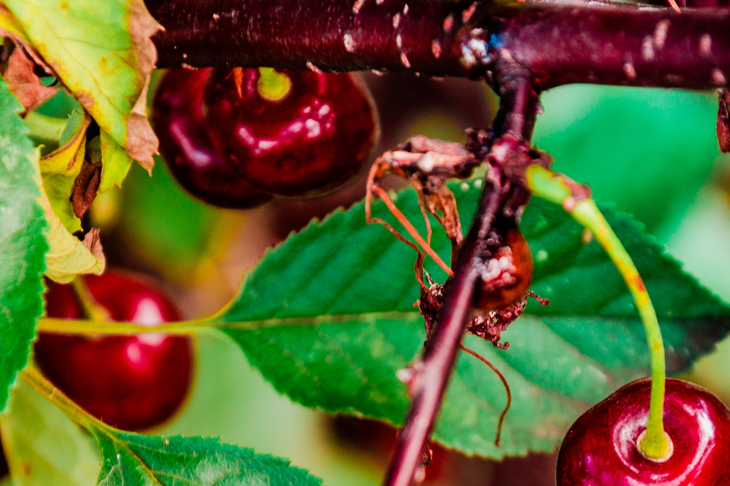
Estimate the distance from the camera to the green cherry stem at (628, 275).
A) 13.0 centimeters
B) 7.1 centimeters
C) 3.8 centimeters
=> A)
